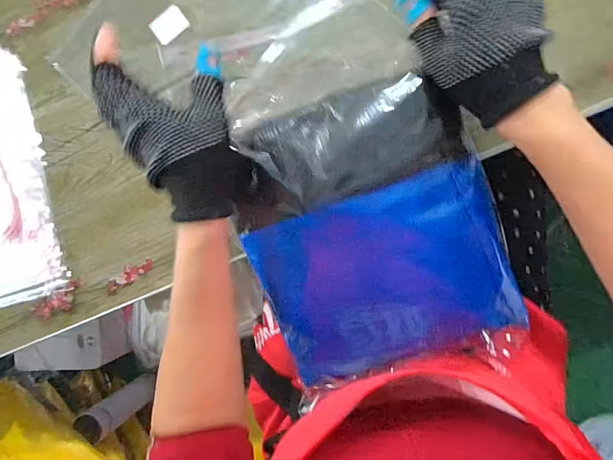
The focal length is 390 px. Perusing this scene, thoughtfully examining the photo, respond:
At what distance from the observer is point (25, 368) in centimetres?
84.0

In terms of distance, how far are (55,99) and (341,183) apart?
0.385 metres

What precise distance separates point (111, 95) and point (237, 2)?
0.746 ft

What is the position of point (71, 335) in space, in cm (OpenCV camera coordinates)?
(-48.7, 22.0, 81.0)

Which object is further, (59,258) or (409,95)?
(59,258)

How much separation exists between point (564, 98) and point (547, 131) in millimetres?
30

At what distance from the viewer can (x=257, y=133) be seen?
1.172 ft

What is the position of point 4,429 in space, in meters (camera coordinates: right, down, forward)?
(-0.523, 0.345, 0.676)

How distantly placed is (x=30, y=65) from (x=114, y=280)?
285 millimetres

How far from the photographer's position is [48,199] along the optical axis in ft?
1.553

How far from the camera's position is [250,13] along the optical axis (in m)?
0.440

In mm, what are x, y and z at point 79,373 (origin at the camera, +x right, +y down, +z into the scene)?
(-525, 332, 904)

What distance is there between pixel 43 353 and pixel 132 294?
1.777ft

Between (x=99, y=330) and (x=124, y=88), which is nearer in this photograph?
(x=124, y=88)

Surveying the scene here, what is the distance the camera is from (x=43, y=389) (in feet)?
2.533

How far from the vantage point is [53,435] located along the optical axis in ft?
2.339

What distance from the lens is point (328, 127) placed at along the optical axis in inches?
13.59

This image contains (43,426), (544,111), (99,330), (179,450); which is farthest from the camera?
(99,330)

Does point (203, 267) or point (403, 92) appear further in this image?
point (403, 92)

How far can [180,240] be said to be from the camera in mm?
308

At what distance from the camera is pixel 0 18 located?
0.484 meters

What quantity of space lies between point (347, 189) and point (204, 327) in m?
0.168

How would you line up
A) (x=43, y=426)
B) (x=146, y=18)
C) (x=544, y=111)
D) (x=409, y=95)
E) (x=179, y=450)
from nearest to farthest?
(x=544, y=111) → (x=179, y=450) → (x=409, y=95) → (x=146, y=18) → (x=43, y=426)
